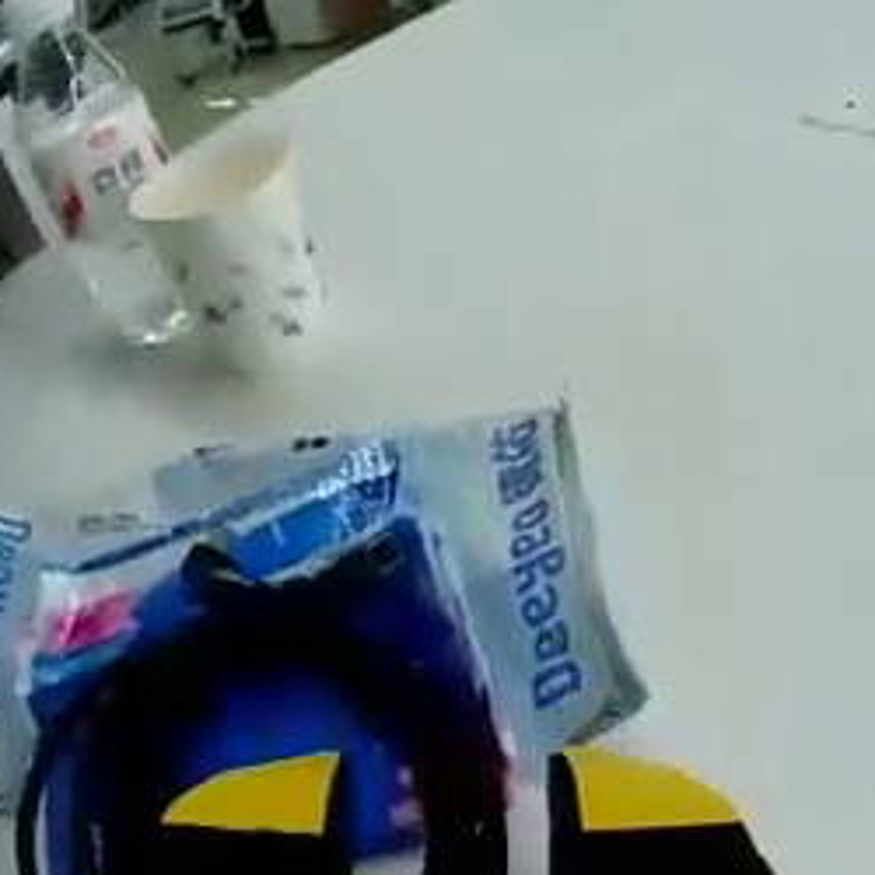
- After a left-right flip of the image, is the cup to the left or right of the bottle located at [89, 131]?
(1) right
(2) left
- (2) left
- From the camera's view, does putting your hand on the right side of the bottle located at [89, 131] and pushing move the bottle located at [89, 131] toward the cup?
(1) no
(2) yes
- (1) no
